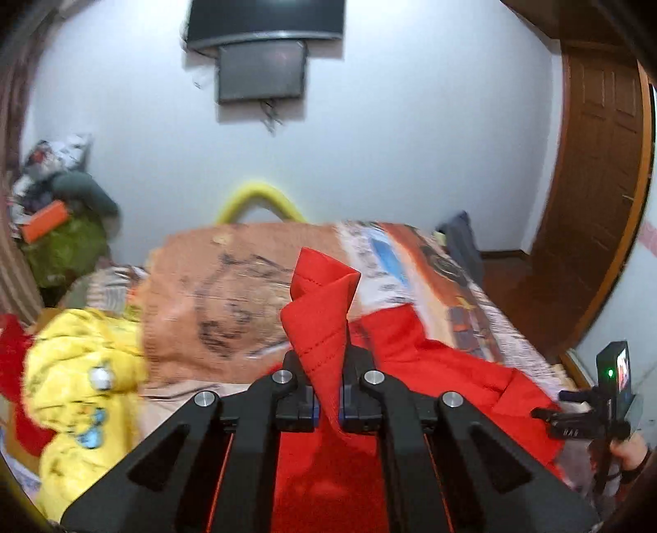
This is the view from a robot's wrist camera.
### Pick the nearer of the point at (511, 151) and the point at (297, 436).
The point at (297, 436).

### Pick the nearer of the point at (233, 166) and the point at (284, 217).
The point at (233, 166).

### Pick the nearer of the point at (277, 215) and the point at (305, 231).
The point at (305, 231).

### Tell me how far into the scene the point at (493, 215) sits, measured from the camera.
About 1.51 m.

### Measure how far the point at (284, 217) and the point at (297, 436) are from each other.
About 1.11 m.

